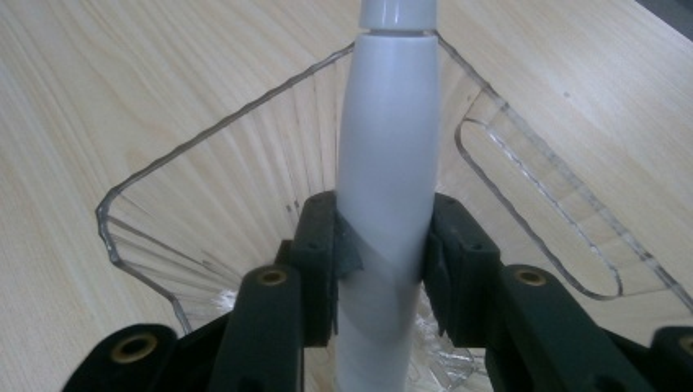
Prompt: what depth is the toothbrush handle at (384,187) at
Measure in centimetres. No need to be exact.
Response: 8cm.

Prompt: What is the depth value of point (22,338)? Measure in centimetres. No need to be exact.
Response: 16cm.

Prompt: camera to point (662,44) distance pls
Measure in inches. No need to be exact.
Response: 10in.

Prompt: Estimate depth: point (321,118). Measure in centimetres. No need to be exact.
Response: 21cm.

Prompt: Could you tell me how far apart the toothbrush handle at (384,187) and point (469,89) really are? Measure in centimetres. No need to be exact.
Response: 17cm.

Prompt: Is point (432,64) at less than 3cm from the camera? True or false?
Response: False.

